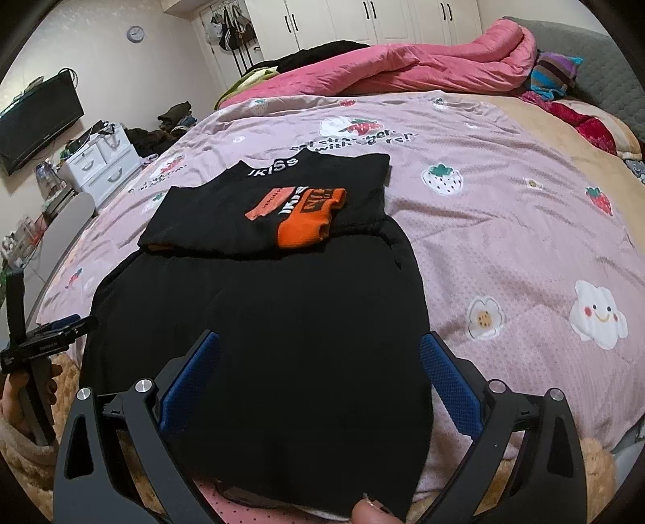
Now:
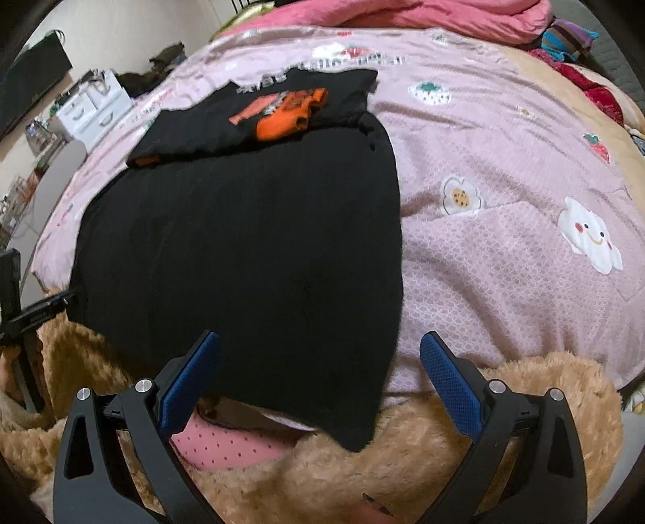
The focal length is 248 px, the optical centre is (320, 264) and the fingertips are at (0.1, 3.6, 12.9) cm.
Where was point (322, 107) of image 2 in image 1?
[341, 209]
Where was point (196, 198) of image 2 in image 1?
[220, 314]
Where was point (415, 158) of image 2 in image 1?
[439, 275]
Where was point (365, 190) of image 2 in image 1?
[397, 322]
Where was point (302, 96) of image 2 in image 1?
[320, 194]
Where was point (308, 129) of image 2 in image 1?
[330, 237]
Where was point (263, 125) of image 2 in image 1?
[282, 230]
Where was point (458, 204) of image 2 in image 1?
[481, 326]
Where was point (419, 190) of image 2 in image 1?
[448, 319]
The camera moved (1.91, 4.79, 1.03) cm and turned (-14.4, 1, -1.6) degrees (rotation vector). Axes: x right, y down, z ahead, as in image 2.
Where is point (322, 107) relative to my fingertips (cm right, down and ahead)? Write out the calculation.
Same point in image 1: (341, 209)
Lens distortion: too large to triangulate
Depth ~ 22.6 cm
Right of the camera ~ 0.2 cm
Down from the camera ~ -16.8 cm
Offset = (right, down, depth) - fingertips = (0.2, -16.8, 22.6) - (0.1, 3.6, 12.9) = (0.1, -20.4, 9.7) cm
Between the fingers? no
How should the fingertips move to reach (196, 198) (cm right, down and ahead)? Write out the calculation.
Same point in image 1: (220, 314)
Lens distortion: too large to triangulate
Depth ~ 19.7 cm
Right of the camera ~ -11.1 cm
Down from the camera ~ -5.9 cm
Offset = (right, down, depth) - fingertips = (-11.1, -5.9, 19.7) - (0.1, 3.6, 12.9) = (-11.2, -9.5, 6.8) cm
Between the fingers? no
